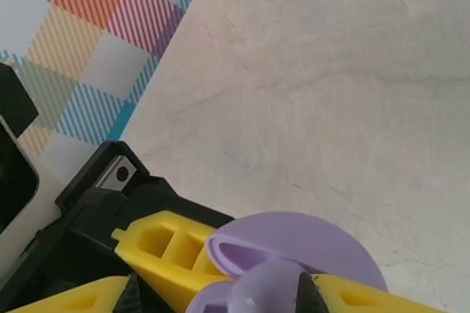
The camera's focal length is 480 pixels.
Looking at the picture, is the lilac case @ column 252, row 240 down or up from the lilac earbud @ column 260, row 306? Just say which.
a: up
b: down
a
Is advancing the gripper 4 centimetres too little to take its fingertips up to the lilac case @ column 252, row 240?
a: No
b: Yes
a
